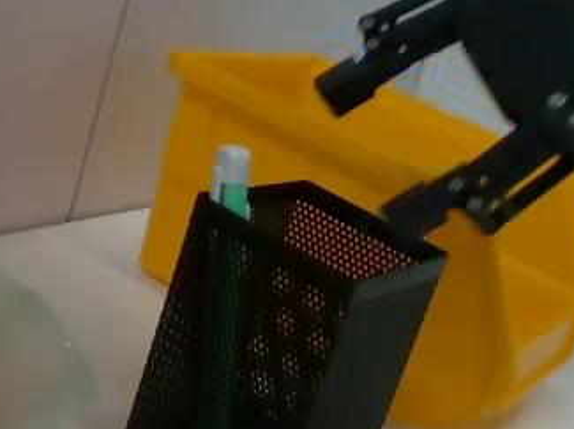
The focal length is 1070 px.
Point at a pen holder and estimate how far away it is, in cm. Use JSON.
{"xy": [294, 308], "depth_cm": 36.2}
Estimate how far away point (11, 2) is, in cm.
50.0
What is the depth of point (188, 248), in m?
0.384
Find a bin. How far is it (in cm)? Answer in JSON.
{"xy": [475, 353], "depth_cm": 47.3}
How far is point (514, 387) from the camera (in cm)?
49.1
